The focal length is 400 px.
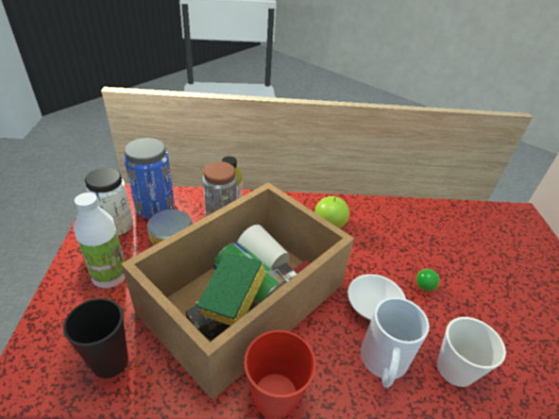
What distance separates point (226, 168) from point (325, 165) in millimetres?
409

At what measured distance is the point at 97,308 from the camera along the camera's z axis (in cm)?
55.7

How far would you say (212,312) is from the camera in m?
0.569

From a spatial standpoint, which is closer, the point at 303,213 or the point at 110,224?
the point at 110,224

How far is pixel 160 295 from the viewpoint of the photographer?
54.5 cm

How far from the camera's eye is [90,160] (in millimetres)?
2229

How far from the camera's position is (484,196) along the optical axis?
117.5 cm

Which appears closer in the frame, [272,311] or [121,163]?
[272,311]

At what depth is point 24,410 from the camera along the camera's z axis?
0.534 m

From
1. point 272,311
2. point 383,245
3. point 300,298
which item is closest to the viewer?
point 272,311

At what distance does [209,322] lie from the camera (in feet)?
1.976

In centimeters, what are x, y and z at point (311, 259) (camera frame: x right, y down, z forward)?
(5.9, 9.4, 74.5)

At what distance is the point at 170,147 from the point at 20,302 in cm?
97.6

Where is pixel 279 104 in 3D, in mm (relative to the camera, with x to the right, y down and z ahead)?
(-1, -255, 978)

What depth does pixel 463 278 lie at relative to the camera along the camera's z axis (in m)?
0.767

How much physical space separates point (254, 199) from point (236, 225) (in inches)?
2.21

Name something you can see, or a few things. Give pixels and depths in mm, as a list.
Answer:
- cup (95, 327): 574 mm
- mug (386, 347): 557 mm
- jar (219, 186): 742 mm

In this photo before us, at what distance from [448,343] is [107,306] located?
0.482 meters
